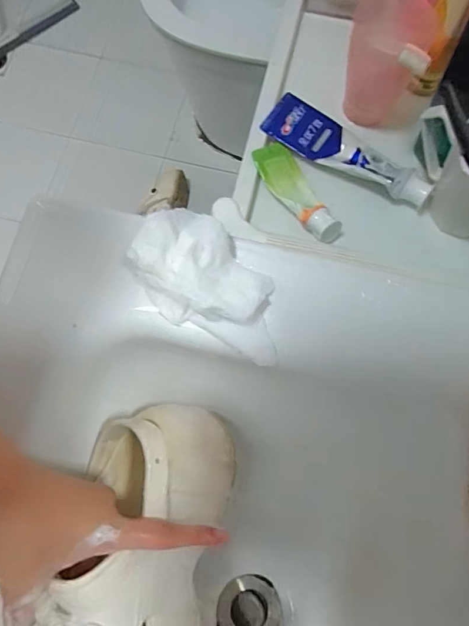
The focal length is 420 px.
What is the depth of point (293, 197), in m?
0.427
